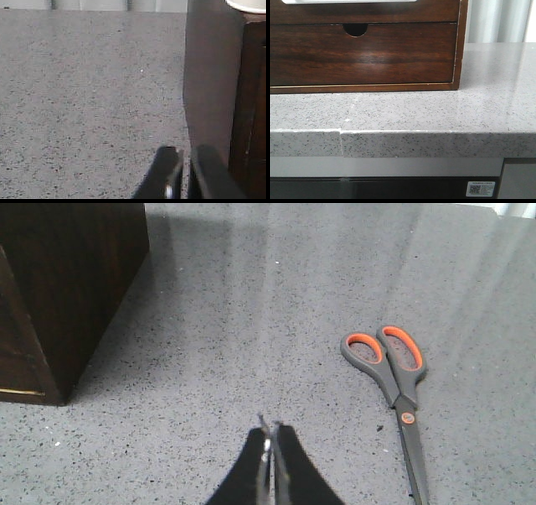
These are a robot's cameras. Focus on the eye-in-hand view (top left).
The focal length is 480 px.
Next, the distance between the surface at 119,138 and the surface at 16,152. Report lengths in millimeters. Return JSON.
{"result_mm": 99}
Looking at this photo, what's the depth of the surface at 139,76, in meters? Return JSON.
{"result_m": 0.604}
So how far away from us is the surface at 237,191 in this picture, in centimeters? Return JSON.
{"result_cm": 9.1}
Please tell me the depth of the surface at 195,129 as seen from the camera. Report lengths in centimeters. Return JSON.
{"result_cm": 44.2}
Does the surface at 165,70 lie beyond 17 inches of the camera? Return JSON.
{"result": true}
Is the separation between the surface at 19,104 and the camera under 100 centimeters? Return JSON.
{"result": true}
